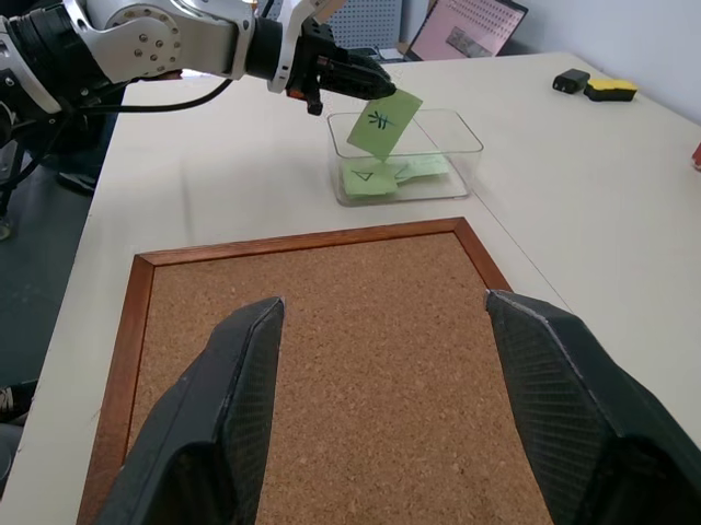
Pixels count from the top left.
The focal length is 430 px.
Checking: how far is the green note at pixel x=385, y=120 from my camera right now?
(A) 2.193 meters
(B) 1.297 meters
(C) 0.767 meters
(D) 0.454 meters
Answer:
D
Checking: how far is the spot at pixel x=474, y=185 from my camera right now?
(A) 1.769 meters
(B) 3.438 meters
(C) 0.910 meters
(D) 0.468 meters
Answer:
D
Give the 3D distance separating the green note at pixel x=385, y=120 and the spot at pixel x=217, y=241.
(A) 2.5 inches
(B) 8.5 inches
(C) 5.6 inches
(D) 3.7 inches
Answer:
B
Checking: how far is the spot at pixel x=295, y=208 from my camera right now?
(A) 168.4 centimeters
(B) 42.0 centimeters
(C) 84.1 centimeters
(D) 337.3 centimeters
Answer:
B
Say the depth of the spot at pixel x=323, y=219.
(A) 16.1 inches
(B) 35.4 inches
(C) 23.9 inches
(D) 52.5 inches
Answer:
A
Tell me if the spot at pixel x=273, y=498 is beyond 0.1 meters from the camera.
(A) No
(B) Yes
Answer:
B
